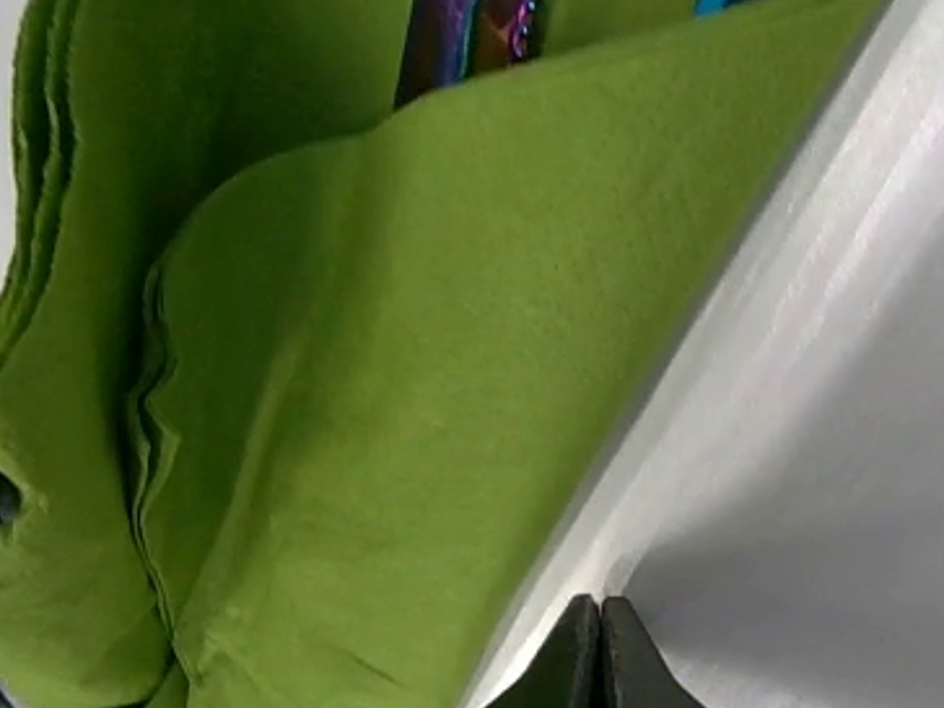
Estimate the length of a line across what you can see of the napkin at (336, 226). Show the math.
Actual size ≈ 7.9 cm
Edges: (20, 34), (632, 405)
Apparent size = √((632 − 20)² + (405 − 34)²) = 716 px
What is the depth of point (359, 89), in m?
0.13
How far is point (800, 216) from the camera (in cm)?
11.7
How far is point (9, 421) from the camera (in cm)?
10.4
